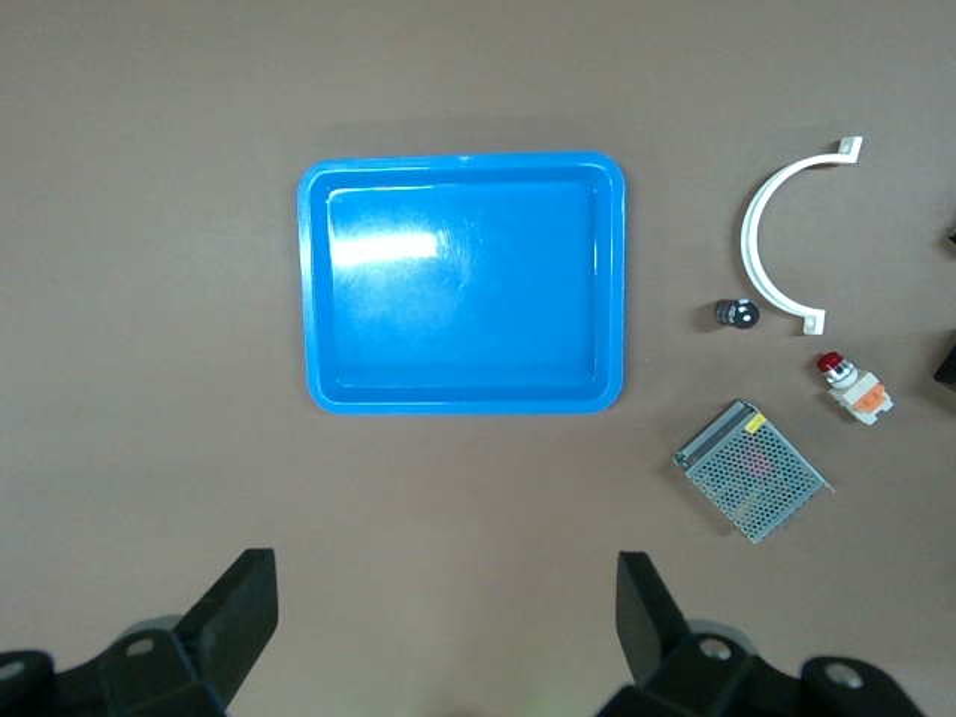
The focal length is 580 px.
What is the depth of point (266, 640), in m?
0.14
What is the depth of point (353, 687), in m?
0.69
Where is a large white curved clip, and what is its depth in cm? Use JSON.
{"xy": [847, 153], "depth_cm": 57.2}
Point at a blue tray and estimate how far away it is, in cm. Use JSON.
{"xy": [463, 277], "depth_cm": 62.2}
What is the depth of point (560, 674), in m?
0.68
